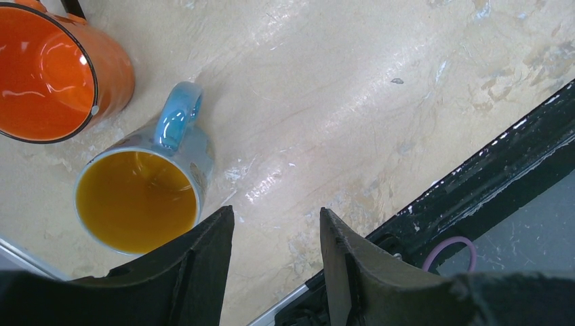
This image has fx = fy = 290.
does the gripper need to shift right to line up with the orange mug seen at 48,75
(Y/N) N.
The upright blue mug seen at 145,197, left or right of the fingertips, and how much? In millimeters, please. Left: 130 mm.
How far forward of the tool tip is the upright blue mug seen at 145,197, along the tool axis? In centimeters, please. 7.9 cm.
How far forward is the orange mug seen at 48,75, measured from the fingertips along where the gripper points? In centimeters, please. 15.4 cm.
